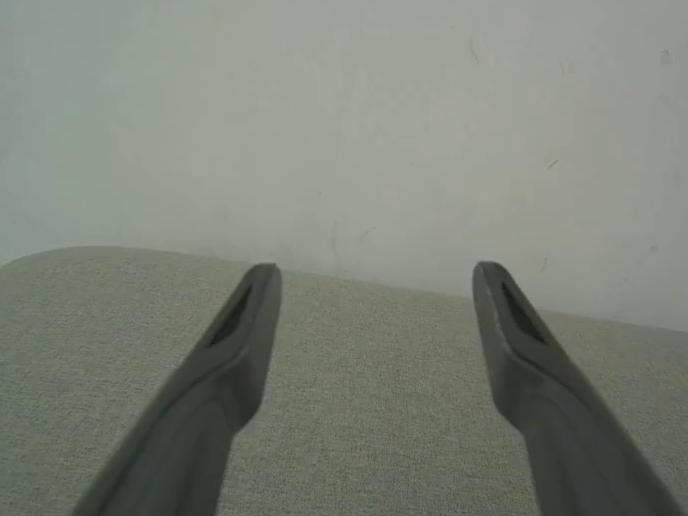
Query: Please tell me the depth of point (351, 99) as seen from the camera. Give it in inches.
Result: About 21.1 in.
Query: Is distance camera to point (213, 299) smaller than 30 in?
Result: yep
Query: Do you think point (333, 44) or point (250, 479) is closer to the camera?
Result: Point (250, 479) sits closer.
